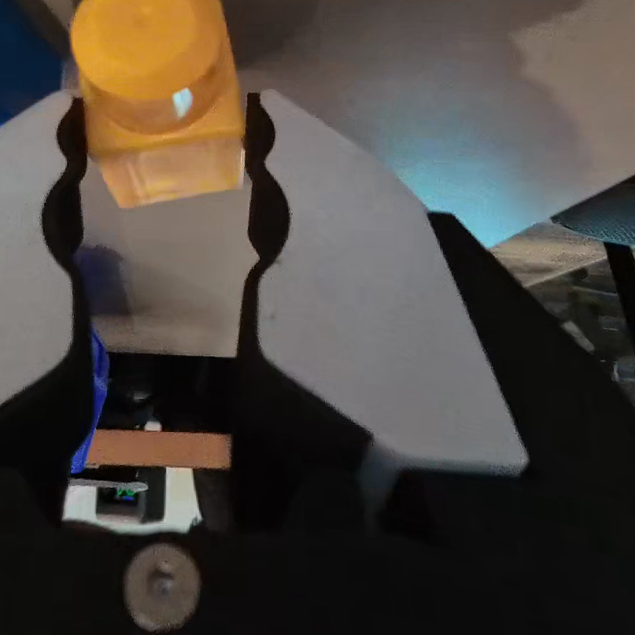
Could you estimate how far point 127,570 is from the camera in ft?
0.181

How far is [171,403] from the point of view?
83.6 centimetres

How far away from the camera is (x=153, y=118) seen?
0.337 ft

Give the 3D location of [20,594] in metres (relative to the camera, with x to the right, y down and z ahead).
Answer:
(-0.024, 0.020, 0.052)

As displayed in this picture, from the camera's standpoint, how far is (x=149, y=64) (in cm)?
9.3

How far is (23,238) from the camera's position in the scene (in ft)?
0.266

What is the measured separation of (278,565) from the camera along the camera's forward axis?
0.190 ft

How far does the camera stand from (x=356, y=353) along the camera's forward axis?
0.257 feet

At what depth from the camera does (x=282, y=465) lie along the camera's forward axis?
0.083 m

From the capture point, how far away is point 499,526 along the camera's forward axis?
0.069m

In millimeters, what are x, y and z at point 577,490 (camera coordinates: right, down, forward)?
(22, 14, 73)
